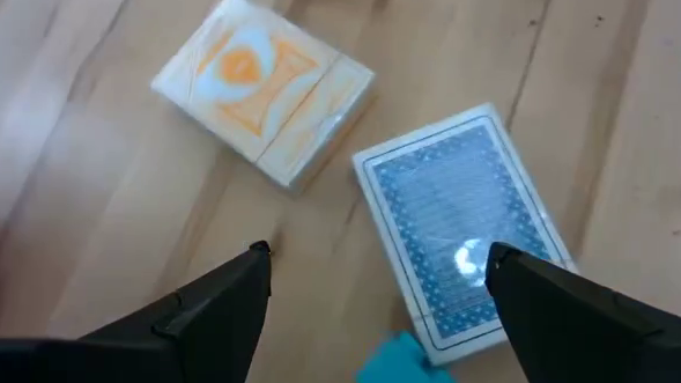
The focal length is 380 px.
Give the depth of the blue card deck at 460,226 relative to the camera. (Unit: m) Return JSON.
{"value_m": 0.148}

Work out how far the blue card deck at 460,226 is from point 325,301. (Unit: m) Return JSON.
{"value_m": 0.067}

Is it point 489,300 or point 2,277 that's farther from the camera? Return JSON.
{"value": "point 2,277"}

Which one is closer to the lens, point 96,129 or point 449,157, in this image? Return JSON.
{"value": "point 449,157"}

